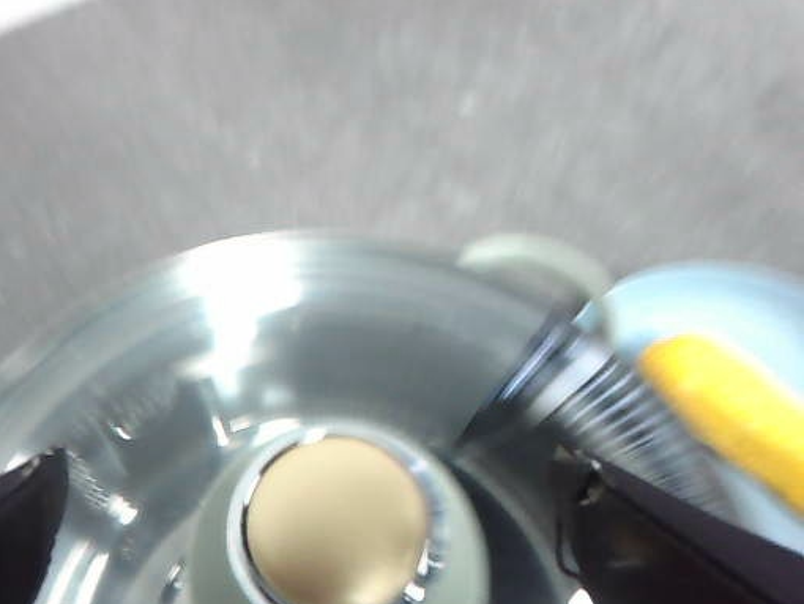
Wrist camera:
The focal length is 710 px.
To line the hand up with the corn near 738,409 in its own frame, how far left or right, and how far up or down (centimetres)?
right by 20.3 centimetres and down by 8.7 centimetres
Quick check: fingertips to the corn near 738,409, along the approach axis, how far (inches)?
7.5 inches
